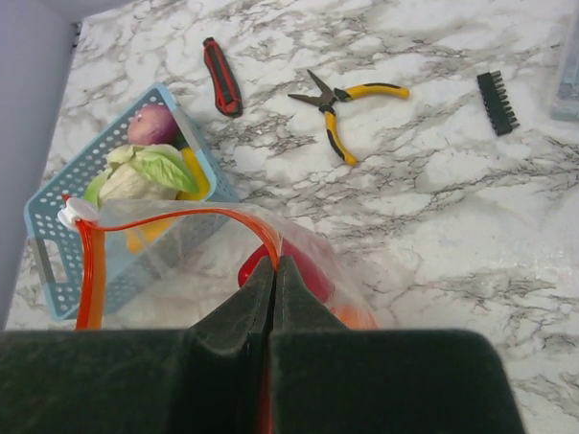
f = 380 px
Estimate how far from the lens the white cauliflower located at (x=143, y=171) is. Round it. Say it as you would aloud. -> Forty-one centimetres.
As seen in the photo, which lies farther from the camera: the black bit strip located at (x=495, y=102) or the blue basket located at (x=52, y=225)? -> The blue basket.
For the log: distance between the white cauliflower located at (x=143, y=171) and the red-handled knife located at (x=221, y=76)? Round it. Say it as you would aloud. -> Twenty-three centimetres.
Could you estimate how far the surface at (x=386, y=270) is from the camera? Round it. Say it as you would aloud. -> Forty-two centimetres.
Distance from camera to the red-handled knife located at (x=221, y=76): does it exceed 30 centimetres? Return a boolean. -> True
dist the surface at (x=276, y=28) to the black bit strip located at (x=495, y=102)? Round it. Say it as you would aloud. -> Thirty-four centimetres.
